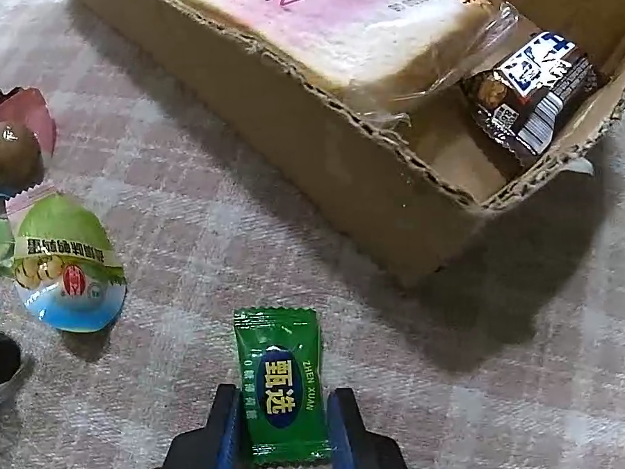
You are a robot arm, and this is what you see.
[request] Distance of the cardboard box @ [414, 195] relative to the green candy packet @ [278, 342]?
[A] 5.9 cm
[B] 3.0 cm
[reply] [A]
[request] The green candy packet @ [278, 342]: how wide?
[reply] 2.2 cm
[request] Before I go further, how long is the green candy packet @ [278, 342]?
[A] 0.7 cm
[B] 4.5 cm
[C] 2.4 cm
[D] 1.3 cm
[reply] [B]
[request] distance from camera to the green candy packet @ [278, 342]?
[A] 5.8 cm
[B] 12.1 cm
[C] 2.8 cm
[reply] [B]
[request] Check which of the cardboard box @ [414, 195] and the brown ball candy @ [7, 160] is farther from the camera.
[A] the cardboard box
[B] the brown ball candy
[reply] [B]
